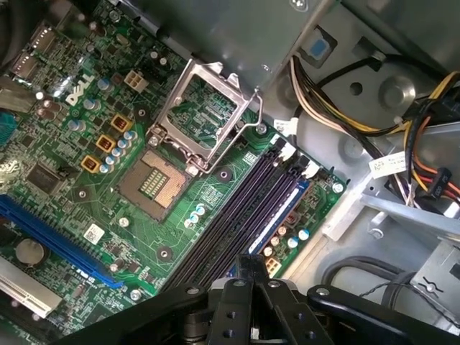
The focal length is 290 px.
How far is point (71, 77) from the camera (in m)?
0.20
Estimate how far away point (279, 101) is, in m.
0.22
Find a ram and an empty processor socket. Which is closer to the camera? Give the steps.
Ram: at (277, 216), depth ≈ 18.8 cm
Empty processor socket: at (154, 180), depth ≈ 21.1 cm
Depths: 18.8 < 21.1
Answer: ram
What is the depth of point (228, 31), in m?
0.13
